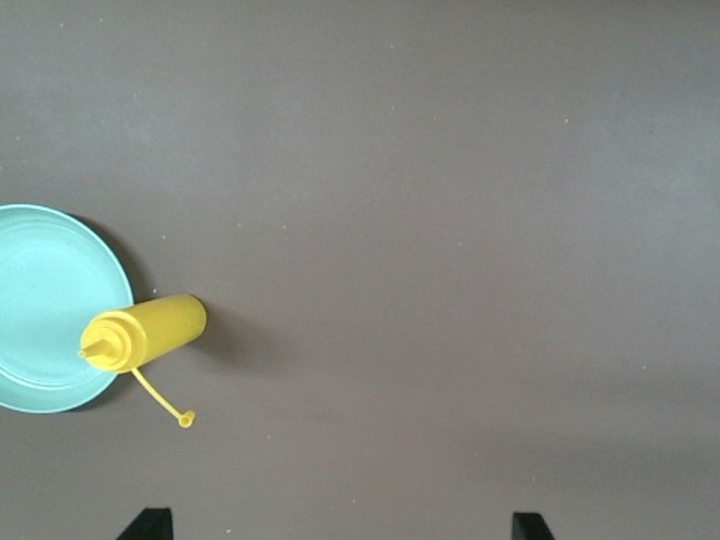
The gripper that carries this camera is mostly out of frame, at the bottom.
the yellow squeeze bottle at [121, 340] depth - 400 millimetres.
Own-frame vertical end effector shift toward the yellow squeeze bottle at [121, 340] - Up.
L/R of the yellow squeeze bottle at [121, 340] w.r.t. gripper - Left.
